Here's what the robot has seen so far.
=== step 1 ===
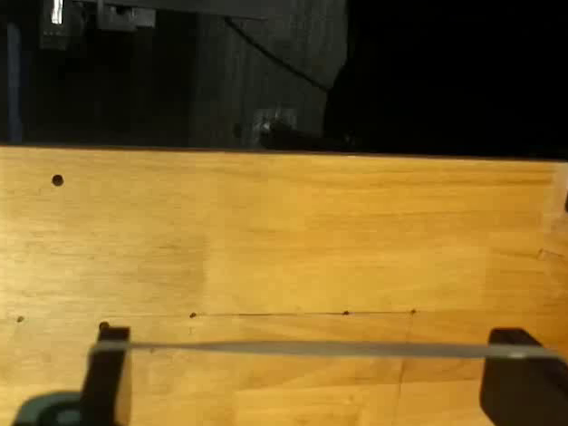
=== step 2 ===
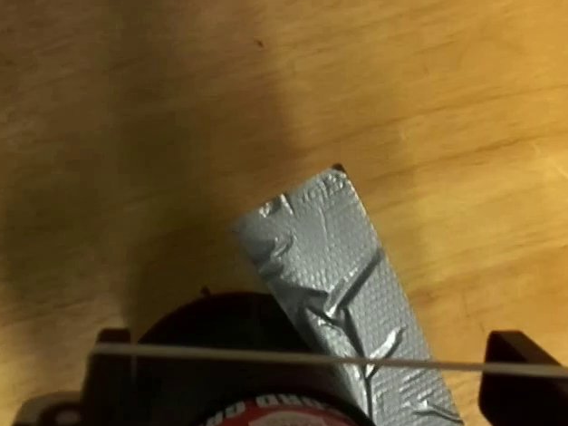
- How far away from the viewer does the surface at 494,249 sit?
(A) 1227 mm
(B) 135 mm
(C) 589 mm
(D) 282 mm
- (D) 282 mm
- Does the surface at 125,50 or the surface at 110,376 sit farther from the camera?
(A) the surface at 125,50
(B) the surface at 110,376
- (A) the surface at 125,50
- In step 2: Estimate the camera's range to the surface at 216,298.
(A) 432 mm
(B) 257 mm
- (B) 257 mm
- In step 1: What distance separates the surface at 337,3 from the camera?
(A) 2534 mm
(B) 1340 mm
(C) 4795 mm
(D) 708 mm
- (B) 1340 mm
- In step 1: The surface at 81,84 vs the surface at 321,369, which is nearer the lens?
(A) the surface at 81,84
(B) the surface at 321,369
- (B) the surface at 321,369
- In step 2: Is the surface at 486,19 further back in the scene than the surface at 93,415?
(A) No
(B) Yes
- (B) Yes
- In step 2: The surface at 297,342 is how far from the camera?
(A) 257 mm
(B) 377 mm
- (A) 257 mm
